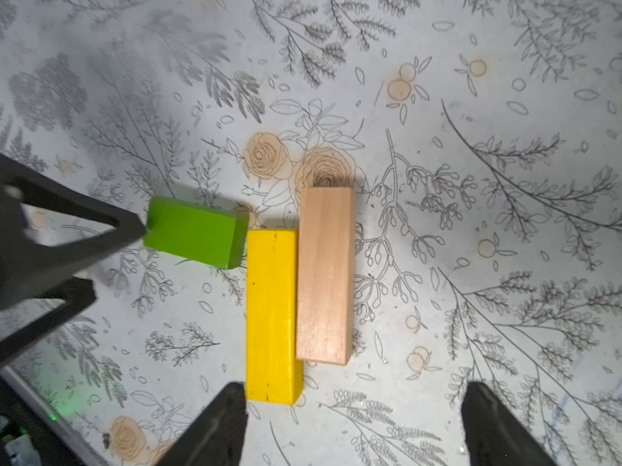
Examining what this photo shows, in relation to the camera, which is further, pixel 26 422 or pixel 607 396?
pixel 26 422

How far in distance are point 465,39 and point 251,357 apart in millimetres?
202

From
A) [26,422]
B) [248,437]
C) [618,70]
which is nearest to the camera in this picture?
[618,70]

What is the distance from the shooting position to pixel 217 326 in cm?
22.4

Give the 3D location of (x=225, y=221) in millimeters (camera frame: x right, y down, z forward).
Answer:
(-49, -7, 203)

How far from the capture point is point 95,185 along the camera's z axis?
0.25 m

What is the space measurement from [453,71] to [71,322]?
29.8 centimetres

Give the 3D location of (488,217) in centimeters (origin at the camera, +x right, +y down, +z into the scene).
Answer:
(9.3, -0.8, 16.4)

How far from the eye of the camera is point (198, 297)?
22.8 centimetres

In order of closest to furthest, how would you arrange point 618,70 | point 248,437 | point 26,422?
1. point 618,70
2. point 248,437
3. point 26,422

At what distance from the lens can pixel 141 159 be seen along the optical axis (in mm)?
239

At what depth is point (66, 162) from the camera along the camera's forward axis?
0.857ft

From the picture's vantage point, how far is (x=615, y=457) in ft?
0.49

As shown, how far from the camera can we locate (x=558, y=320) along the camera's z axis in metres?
0.15

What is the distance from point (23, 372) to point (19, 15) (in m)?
0.25

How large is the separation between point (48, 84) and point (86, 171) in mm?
70

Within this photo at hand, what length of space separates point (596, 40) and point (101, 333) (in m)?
0.34

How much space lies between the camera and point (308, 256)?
0.19 meters

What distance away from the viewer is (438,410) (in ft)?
0.59

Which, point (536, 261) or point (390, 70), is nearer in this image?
point (536, 261)

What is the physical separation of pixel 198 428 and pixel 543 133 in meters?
0.18

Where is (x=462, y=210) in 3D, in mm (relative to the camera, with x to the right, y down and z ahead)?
(81, -11, 168)
